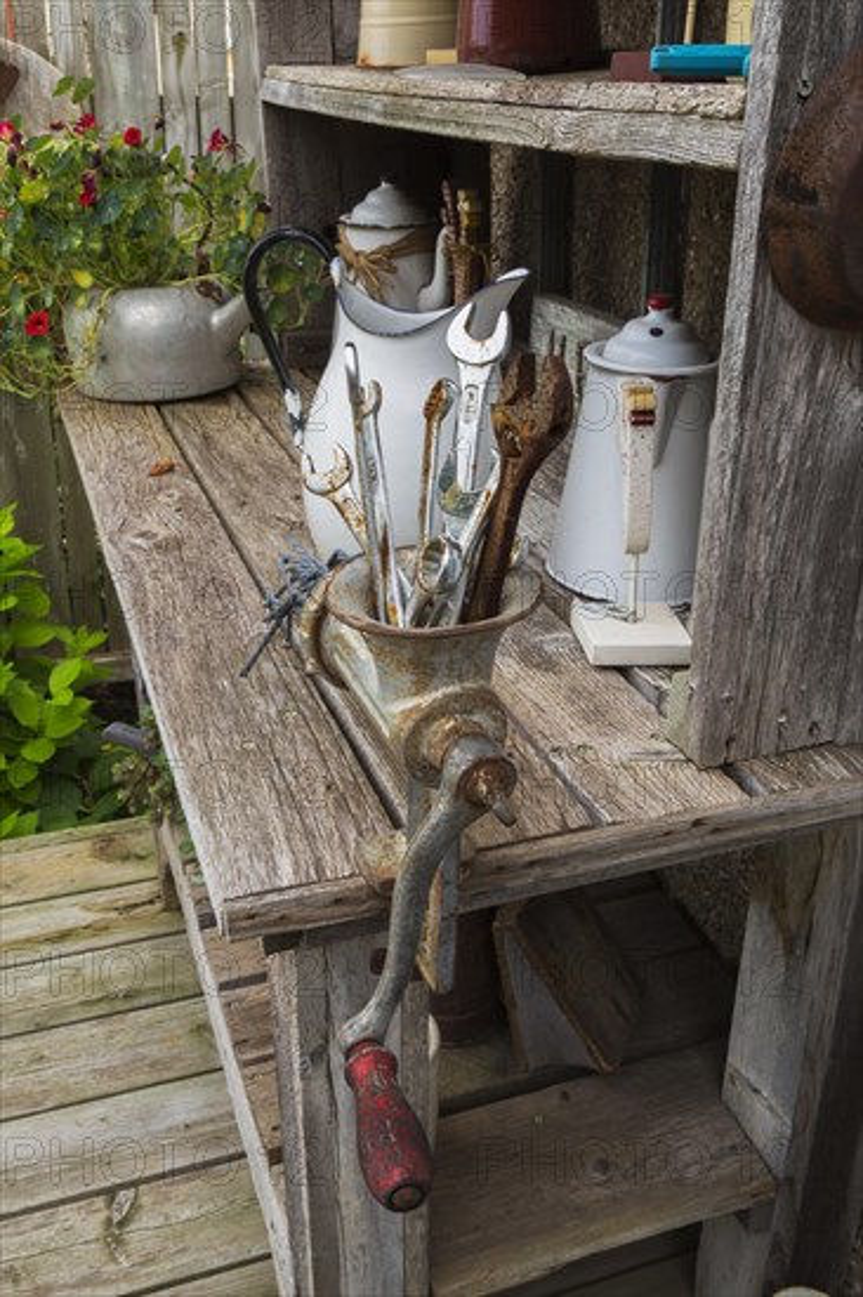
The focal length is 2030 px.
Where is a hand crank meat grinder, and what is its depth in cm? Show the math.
Location: (439, 810)
Edge pixels: (369, 569), (397, 1210)
Span in pixels = √((397 − 369)² + (1210 − 569)²) = 642 px
Real span ≈ 35.5 cm
Depth = focal length × real span / span in pixels = 2030 × 35.5 / 642 = 112.3 cm
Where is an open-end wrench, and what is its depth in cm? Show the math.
Location: (373, 494)
Edge pixels: (352, 343), (392, 623)
Span in pixels = √((392 − 352)² + (623 − 343)²) = 283 px
Real span ≈ 16.7 cm
Depth = focal length × real span / span in pixels = 2030 × 16.7 / 283 = 119.8 cm
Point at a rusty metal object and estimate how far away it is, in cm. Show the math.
Location: (519, 461)
Edge pixels: (477, 621), (545, 357)
Span in pixels = √((545 − 477)² + (621 − 357)²) = 273 px
Real span ≈ 15.2 cm
Depth = focal length × real span / span in pixels = 2030 × 15.2 / 273 = 113.0 cm
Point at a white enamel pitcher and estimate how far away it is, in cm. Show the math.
Location: (383, 361)
Edge pixels: (331, 246), (354, 552)
Span in pixels = √((354 − 331)² + (552 − 246)²) = 307 px
Real span ≈ 22.3 cm
Depth = focal length × real span / span in pixels = 2030 × 22.3 / 307 = 147.5 cm
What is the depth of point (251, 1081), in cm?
158.6
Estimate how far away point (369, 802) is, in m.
1.252
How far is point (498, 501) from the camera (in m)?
1.150
